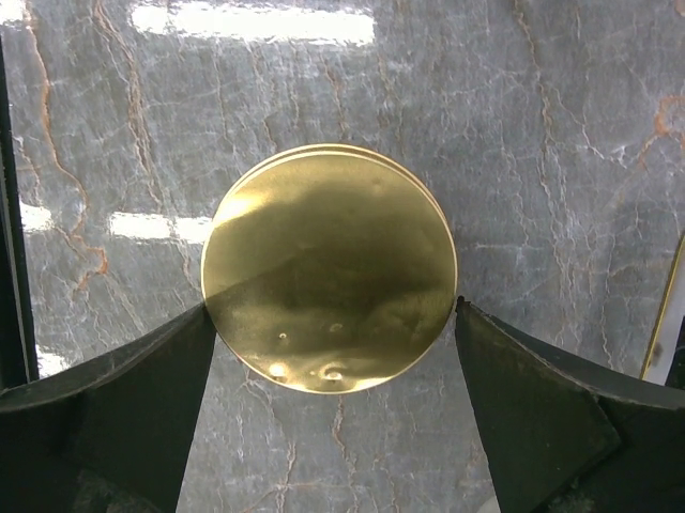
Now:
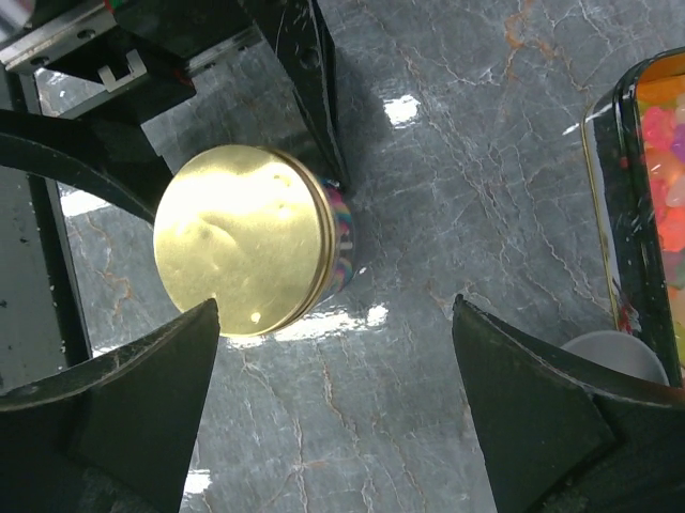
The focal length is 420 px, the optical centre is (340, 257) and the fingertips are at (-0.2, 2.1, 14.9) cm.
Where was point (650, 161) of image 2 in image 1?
out of view
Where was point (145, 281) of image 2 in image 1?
[130, 259]
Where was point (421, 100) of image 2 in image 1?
[541, 155]
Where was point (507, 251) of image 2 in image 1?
[564, 334]
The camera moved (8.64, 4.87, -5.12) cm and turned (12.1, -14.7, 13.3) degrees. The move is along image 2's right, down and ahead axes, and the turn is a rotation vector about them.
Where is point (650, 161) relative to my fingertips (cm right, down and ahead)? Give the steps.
Same point in image 1: out of view, so can't triangulate
Estimated depth: about 18.3 cm
Right of the camera: about 13.7 cm
Down from the camera: about -4.2 cm
From the fingertips = (right, down, depth) - fingertips = (13.7, -4.2, 18.3) - (-0.2, 2.1, 14.9) = (13.9, -6.3, 3.4) cm
Between the fingers? no
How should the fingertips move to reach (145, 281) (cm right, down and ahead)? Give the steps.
Same point in image 1: (130, 259)
Lens distortion: small
Corrected for the turn = (130, 259) rotated by (-12.1, 14.7, -13.3) degrees = (262, 379)
Parallax in x = 262 - 145 = 117 px
Pixels from centre = 262 - 340 = -78 px
Depth = (focal length * move right - pixels from centre * move ahead) / parallax = (420 * 8.64 - (-78) * (-5.12)) / 117 = (3628.8 - 399.36) / 117 = 3229.44 / 117 = 27.6 cm
Right of the camera: about -13.0 cm
Down from the camera: about 1.6 cm
From the fingertips = (right, down, depth) - fingertips = (-13.0, 1.6, 27.6) - (-0.2, 2.1, 14.9) = (-12.8, -0.5, 12.7) cm
Between the fingers? no
